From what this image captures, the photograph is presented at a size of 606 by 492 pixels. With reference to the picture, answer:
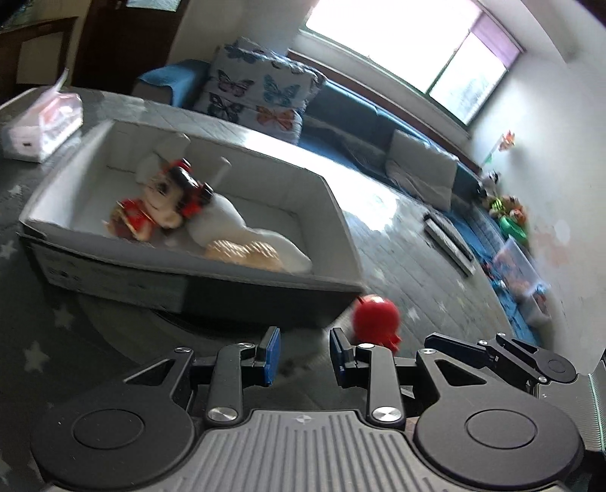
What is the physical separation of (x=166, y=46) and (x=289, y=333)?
2.171m

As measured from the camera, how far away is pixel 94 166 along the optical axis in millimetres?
228

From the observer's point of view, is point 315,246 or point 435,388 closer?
point 435,388

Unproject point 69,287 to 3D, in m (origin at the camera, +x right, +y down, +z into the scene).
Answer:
(-0.185, 0.016, 0.164)

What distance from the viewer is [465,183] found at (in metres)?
2.032

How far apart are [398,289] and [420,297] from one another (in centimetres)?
4.9

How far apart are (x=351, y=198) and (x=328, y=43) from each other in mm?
2158

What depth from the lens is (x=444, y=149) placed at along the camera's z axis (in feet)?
7.237

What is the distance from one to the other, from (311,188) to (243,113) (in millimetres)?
1236

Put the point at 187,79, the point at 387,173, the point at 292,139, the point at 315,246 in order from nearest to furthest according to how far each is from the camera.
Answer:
the point at 315,246 < the point at 187,79 < the point at 292,139 < the point at 387,173

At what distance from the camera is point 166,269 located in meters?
0.161

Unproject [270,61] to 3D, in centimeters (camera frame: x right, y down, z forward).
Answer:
(-19.1, -113.2, 124.4)

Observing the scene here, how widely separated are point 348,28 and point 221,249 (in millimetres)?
2680

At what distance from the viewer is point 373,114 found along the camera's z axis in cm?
169.0

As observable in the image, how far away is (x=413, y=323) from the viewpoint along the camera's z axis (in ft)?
1.166

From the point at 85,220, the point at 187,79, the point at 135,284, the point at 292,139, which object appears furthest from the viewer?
the point at 292,139

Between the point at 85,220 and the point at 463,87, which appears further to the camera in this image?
the point at 463,87

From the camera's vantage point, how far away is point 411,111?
2231 millimetres

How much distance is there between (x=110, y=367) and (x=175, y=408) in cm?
15.4

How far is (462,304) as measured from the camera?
18.06 inches

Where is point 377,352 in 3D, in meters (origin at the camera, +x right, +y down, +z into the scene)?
(0.027, 0.032, 0.100)

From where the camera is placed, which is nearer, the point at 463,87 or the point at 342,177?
the point at 342,177

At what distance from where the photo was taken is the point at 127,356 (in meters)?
0.173
